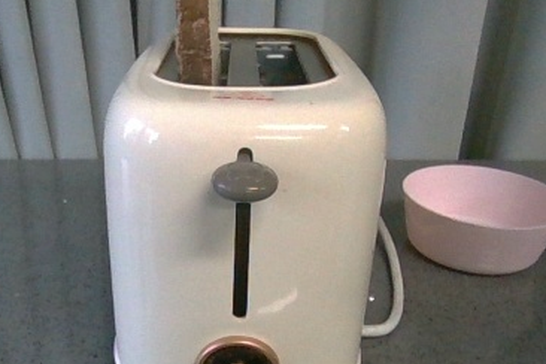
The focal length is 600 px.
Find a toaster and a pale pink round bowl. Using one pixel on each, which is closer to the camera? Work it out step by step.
Toaster: at (245, 181), depth ≈ 20.5 cm
Pale pink round bowl: at (513, 208), depth ≈ 47.1 cm
Depths: 20.5 < 47.1
Closer to the camera: toaster
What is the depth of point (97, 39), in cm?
57.6
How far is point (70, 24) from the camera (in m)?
0.565
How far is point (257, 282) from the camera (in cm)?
25.0
